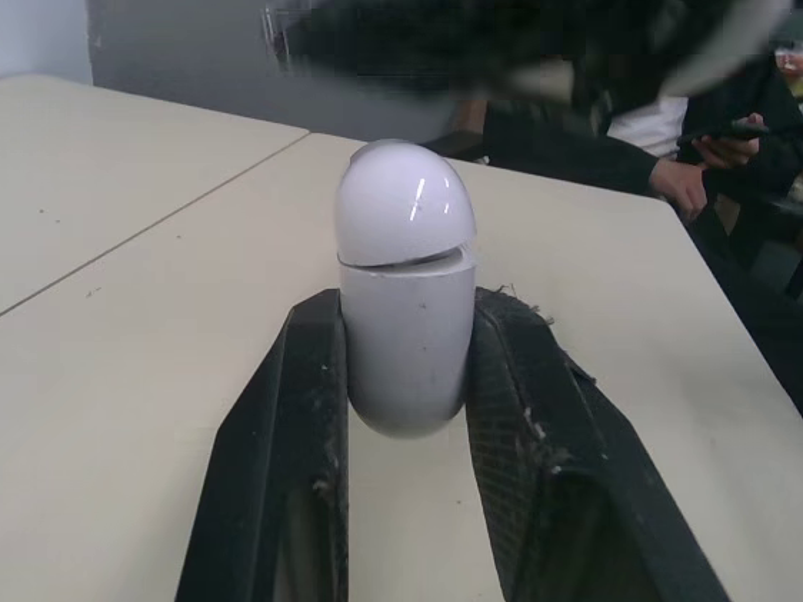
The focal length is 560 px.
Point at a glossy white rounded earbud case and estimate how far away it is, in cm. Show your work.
Pixel: (403, 206)
Endpoints: (405, 142), (405, 435)
Apparent size = 435 - 142 = 293 px
Actual size ≈ 4.2 cm
Distance from the camera = focal length × actual size / apparent size = 560 × 4.2 / 293 = 8.0 cm
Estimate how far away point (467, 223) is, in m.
0.079
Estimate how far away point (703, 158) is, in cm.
97.4
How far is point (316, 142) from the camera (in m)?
0.568
